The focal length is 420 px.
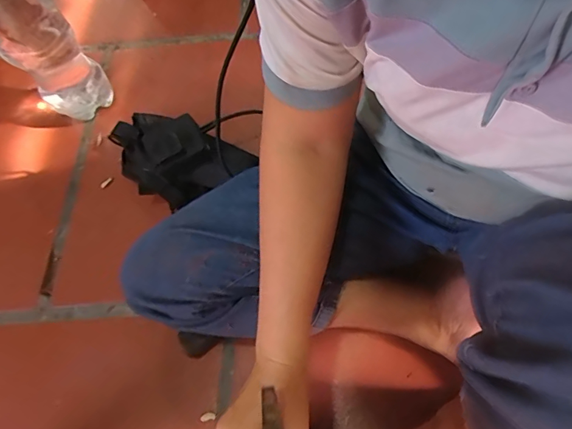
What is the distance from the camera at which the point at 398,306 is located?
501 mm

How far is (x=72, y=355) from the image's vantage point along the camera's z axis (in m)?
0.623

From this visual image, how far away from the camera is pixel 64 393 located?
23.45 inches

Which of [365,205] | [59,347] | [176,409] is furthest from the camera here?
[59,347]

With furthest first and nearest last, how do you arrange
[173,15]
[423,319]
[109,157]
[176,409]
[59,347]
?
1. [173,15]
2. [109,157]
3. [59,347]
4. [176,409]
5. [423,319]

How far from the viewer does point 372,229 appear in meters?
0.451

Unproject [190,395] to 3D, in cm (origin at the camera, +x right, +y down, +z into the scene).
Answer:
(-11.7, 22.9, 57.4)

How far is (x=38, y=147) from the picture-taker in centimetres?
75.8

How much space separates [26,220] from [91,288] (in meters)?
0.183

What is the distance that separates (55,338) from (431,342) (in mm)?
505

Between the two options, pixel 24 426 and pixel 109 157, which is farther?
pixel 109 157

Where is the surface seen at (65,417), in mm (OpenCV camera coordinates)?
(-268, 250, 580)

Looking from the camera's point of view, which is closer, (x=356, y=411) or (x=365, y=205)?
(x=365, y=205)

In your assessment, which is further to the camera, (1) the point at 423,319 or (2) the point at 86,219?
(2) the point at 86,219

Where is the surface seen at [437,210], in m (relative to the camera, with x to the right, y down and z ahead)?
(0.145, -0.004, 0.386)

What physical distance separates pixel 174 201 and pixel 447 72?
1.677 feet

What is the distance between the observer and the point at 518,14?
0.583 ft

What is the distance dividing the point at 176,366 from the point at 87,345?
0.132 m

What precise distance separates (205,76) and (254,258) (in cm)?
47.8

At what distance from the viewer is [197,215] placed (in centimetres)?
47.5

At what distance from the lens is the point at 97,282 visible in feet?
2.106

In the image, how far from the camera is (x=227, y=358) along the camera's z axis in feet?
1.897
